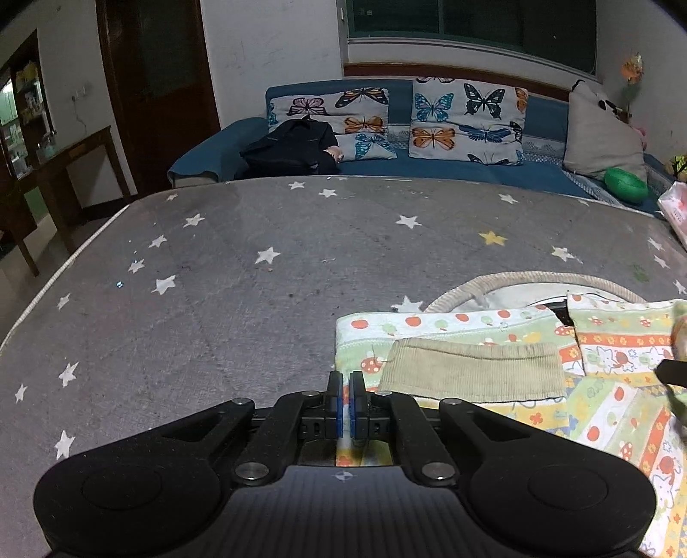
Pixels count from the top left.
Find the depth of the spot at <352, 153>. 133.3 cm
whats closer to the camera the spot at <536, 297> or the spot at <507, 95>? the spot at <536, 297>
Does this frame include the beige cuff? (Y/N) Y
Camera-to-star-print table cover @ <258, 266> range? 26.3 cm
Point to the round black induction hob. I can't tell, because I don't see any round black induction hob.
